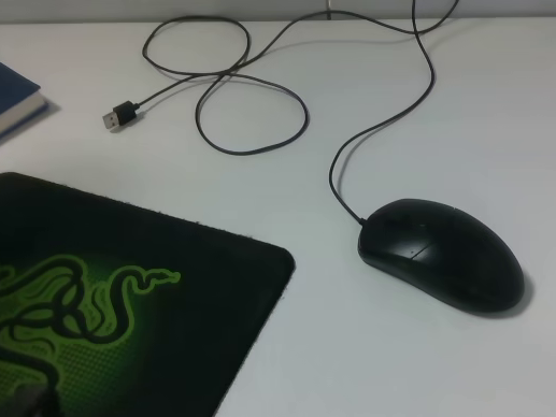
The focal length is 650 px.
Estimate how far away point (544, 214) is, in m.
0.47
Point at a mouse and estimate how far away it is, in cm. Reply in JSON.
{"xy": [424, 242], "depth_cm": 42.0}
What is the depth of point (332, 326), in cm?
42.6
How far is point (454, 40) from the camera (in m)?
0.61
